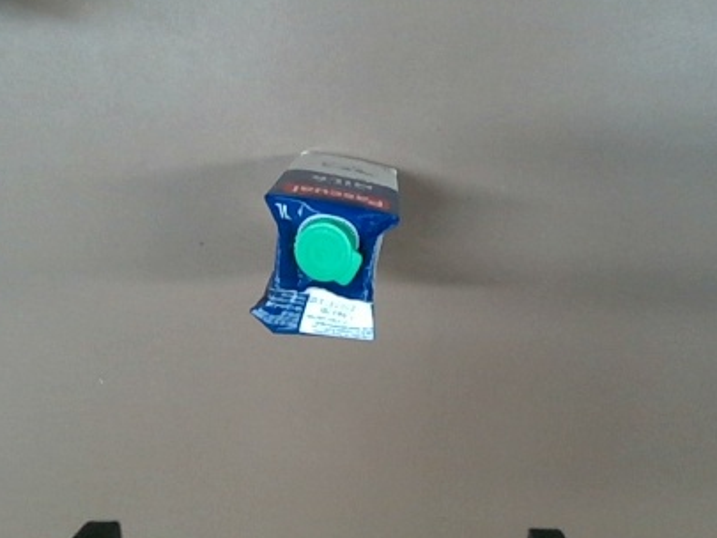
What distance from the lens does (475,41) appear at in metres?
0.512

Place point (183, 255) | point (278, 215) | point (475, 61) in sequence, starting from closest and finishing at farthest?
1. point (278, 215)
2. point (475, 61)
3. point (183, 255)

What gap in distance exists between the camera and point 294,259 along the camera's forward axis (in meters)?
0.360

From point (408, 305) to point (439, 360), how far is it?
5.7 centimetres

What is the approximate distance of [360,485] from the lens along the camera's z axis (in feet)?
2.021

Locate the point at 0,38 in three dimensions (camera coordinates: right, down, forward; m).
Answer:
(-0.264, -0.170, 0.518)

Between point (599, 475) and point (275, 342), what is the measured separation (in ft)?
1.035

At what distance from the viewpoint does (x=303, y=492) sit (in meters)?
0.619

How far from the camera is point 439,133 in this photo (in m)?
0.530

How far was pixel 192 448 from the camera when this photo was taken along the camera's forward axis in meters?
0.609

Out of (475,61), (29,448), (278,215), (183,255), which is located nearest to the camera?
(278,215)

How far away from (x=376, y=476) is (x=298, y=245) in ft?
1.085

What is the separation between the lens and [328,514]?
2.048 feet

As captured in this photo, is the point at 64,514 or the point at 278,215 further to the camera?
the point at 64,514

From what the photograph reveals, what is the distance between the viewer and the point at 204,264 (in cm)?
56.2

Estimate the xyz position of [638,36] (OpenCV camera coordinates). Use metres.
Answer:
(0.206, -0.171, 0.508)

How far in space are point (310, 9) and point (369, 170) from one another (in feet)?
0.419

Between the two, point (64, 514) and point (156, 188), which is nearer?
point (156, 188)

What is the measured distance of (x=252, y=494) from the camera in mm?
620

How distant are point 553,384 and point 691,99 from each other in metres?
0.251

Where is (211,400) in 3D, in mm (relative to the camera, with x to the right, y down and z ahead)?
(-128, 116, 595)

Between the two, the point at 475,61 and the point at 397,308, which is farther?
the point at 397,308

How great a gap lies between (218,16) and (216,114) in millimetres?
69
